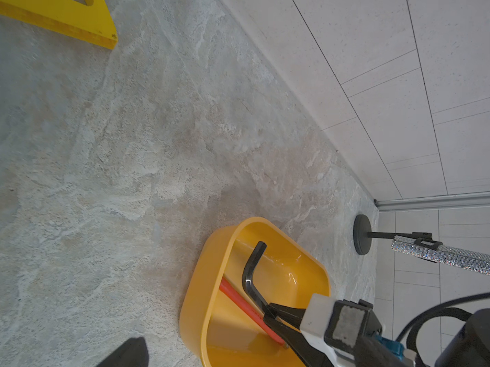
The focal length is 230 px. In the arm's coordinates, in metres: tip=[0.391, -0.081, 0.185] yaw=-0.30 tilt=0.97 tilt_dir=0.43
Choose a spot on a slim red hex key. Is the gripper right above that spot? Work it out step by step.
Slim red hex key: at (242, 306)
Going straight down, the gripper lands at: (114, 290)
Gap right in the image ≈ 0.152 m
Gap up in the image ≈ -0.039 m
Image right, in the arm's axes = (cos(yaw), sin(yaw)) = (cos(-0.30), sin(-0.30)) = (0.955, -0.296)
Image up, in the arm's axes = (-sin(yaw), cos(yaw)) = (0.296, 0.955)
Move = gap right * image right + gap up * image up = 0.152 * (0.955, -0.296) + (-0.039) * (0.296, 0.955) = (0.134, -0.082) m
Goal = tip + move = (0.391, -0.081) + (0.134, -0.082) = (0.525, -0.163) m
Distance to move = sqrt(0.134^2 + (-0.082)^2) = 0.157 m
Lined up (within 0.02 m)? 0.157 >= 0.02, so no
